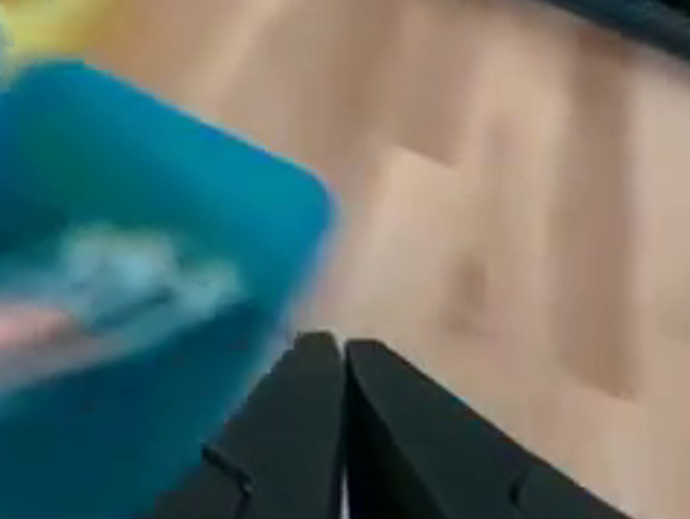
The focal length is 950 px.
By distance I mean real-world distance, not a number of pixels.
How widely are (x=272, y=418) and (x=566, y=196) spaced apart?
1.403ft

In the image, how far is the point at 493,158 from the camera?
492mm

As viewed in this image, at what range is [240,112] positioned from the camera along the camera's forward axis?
0.46 metres

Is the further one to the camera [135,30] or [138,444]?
[135,30]

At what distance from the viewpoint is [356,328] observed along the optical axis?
0.39 meters

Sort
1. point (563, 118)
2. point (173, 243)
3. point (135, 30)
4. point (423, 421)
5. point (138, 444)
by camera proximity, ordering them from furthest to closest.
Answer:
point (563, 118) → point (135, 30) → point (173, 243) → point (138, 444) → point (423, 421)

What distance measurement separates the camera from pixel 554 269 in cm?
45.3

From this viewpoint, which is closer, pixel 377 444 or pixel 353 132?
pixel 377 444

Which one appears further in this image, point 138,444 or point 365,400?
point 138,444

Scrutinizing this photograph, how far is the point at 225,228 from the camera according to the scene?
35.8 centimetres

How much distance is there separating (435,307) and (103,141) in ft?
0.52

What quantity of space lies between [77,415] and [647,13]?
46.0 cm

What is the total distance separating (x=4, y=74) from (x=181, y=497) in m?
0.32

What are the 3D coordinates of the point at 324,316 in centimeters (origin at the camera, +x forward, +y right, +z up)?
(38.8, -0.9, -2.3)

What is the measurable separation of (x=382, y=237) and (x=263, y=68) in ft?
0.39

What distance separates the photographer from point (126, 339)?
332 mm

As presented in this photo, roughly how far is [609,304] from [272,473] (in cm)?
39.7

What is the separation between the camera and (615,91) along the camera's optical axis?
572 mm

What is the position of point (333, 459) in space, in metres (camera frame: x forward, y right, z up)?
(0.076, -0.001, -0.016)

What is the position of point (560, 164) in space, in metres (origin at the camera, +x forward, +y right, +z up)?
(0.506, 0.111, 0.050)

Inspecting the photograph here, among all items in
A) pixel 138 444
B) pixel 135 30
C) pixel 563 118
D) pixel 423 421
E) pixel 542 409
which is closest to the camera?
pixel 423 421

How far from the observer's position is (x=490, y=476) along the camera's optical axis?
0.07m

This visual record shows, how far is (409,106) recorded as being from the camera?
19.71 inches
